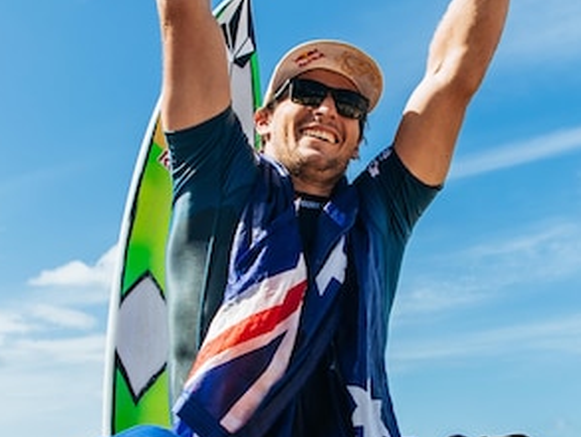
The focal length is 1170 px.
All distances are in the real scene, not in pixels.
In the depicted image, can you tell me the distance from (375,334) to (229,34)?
5.43 m

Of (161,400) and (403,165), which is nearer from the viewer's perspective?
(403,165)

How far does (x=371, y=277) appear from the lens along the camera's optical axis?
259 cm

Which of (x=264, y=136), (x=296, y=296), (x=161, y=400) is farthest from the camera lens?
(x=161, y=400)

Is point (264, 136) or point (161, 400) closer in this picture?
point (264, 136)

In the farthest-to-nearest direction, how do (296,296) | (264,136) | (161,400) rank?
(161,400)
(264,136)
(296,296)

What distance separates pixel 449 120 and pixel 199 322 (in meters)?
0.77

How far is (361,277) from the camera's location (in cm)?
258

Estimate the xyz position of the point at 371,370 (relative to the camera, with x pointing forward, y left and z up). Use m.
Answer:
(2.49, -0.17, -0.32)

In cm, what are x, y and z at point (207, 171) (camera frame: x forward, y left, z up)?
(260, 19, 10)

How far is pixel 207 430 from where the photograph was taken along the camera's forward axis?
242cm

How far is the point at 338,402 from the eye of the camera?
98.5 inches

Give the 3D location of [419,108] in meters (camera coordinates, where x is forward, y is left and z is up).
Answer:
(2.80, -0.31, 0.27)

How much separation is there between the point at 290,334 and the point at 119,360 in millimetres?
4458

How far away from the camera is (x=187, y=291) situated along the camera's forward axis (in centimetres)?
263

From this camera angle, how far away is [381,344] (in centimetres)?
258

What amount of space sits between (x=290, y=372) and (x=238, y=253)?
311 millimetres

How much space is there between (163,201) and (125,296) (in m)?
0.73

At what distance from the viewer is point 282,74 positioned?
9.41 feet

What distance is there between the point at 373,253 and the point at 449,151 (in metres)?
0.35

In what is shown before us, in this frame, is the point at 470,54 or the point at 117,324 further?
the point at 117,324

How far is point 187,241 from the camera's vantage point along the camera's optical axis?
2.64 m

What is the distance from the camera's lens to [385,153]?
2.83m
